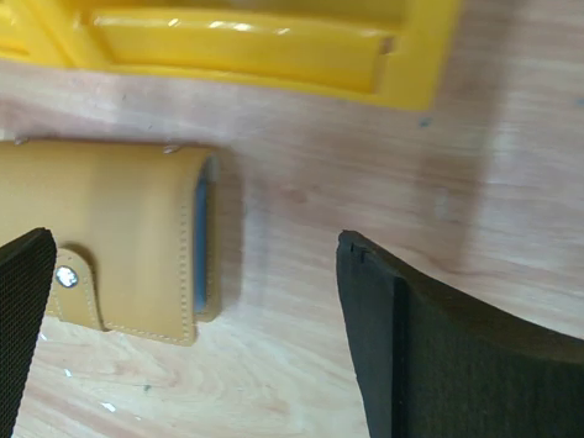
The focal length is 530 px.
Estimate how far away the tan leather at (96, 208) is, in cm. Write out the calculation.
Real size ≈ 7.4 cm
Edge pixels: (92, 327), (99, 143)
Apparent size = √((99 - 92)² + (327 - 143)²) = 184 px
Distance from the camera = focal length × real size / apparent size = 530 × 7.4 / 184 = 21.3 cm
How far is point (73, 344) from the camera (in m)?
0.25
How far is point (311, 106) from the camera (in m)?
0.19
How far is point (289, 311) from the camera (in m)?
0.21
